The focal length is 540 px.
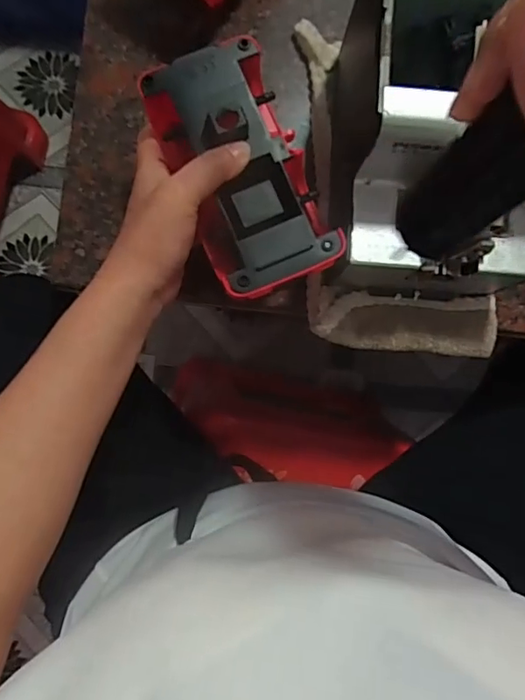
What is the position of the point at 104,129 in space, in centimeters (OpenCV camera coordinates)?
(-12.1, -16.9, 41.6)

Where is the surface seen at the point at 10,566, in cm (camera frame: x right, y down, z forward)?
(-12.8, 11.0, 27.6)

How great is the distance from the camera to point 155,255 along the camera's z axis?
31.1cm

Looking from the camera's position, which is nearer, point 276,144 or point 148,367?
point 276,144

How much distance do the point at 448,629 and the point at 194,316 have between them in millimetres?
916

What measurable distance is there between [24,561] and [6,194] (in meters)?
0.90

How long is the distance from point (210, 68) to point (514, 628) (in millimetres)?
324

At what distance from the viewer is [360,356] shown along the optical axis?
1.07 metres

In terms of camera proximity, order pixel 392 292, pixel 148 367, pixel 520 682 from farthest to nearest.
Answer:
pixel 148 367
pixel 392 292
pixel 520 682

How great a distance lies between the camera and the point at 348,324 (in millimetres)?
399

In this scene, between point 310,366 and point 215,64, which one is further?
point 310,366

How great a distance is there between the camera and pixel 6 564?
0.901 ft

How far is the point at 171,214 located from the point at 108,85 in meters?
0.18

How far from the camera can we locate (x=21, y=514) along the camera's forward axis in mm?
279

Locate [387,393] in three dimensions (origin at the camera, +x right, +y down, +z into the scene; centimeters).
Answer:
(25.4, 8.8, 110.4)

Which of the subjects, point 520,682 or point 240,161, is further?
point 240,161

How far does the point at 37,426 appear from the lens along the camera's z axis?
29.0cm

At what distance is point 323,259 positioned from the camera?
33.2 centimetres

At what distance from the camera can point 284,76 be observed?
430 mm

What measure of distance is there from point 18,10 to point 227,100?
3.040 feet

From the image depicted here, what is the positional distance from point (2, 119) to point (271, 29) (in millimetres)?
671

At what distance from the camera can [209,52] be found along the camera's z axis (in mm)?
330

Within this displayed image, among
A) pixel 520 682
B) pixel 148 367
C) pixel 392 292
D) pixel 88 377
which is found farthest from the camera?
pixel 148 367
